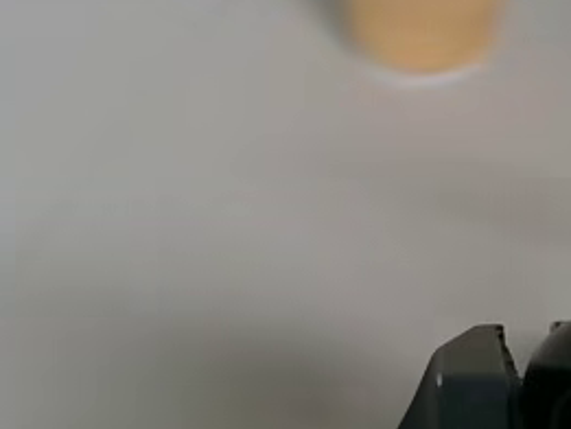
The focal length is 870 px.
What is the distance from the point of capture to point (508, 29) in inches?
13.12

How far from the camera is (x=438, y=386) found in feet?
0.24

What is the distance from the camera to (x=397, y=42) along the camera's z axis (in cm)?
31.2

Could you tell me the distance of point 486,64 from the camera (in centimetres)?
32.3

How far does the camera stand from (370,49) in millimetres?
323

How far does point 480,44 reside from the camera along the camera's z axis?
12.56 inches

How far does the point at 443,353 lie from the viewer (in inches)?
3.28

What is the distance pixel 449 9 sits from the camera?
11.76 inches
